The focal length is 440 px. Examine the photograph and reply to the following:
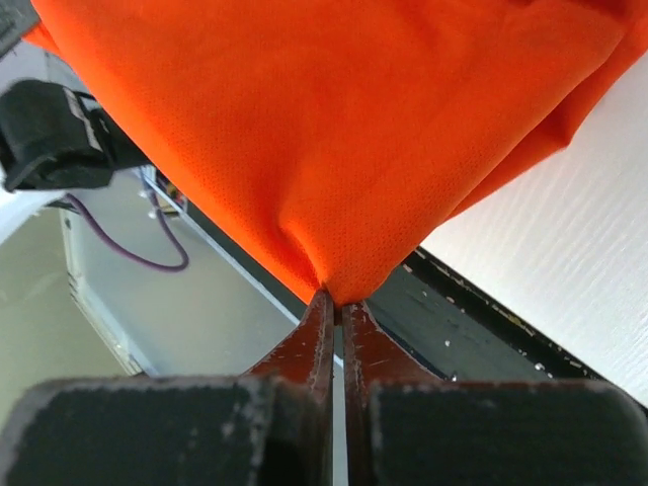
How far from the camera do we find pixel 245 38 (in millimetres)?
173

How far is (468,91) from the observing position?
160 millimetres

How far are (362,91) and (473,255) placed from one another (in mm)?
143

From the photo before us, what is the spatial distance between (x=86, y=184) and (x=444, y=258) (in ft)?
1.09

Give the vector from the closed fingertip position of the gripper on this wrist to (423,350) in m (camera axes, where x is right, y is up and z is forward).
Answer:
(0.068, -0.061, 0.168)

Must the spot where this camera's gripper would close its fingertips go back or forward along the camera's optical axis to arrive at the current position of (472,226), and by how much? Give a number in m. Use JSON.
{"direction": "forward", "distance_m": 0.113}

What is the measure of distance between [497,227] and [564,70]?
0.355 ft

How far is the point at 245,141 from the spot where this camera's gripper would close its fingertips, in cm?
6.5

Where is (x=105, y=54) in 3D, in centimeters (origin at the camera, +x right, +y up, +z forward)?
(-8.3, 7.2, 16.9)

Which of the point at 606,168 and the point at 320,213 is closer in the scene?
the point at 320,213

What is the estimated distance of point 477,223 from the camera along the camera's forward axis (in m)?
0.26

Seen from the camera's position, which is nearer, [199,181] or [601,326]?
[199,181]

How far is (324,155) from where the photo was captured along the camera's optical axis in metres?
0.16

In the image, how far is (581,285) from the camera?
22.8cm

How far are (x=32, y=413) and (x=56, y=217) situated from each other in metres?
0.98

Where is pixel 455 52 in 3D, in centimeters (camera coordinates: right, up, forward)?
(5.3, 7.8, 17.4)

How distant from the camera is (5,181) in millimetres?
377

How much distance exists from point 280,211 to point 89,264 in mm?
780

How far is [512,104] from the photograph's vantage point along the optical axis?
153 millimetres

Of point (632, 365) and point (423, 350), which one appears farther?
point (423, 350)

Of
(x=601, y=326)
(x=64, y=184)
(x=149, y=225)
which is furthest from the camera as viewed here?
(x=149, y=225)

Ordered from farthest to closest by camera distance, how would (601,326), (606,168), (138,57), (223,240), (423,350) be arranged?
1. (223,240)
2. (423,350)
3. (601,326)
4. (606,168)
5. (138,57)

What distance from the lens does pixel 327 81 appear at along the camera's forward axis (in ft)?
0.56

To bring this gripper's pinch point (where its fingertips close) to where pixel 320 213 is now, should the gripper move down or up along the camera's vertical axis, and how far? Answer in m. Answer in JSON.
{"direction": "up", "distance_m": 0.028}

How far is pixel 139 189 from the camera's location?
56.8 cm

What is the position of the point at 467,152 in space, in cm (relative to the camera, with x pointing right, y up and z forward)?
(4.8, 3.0, 14.4)
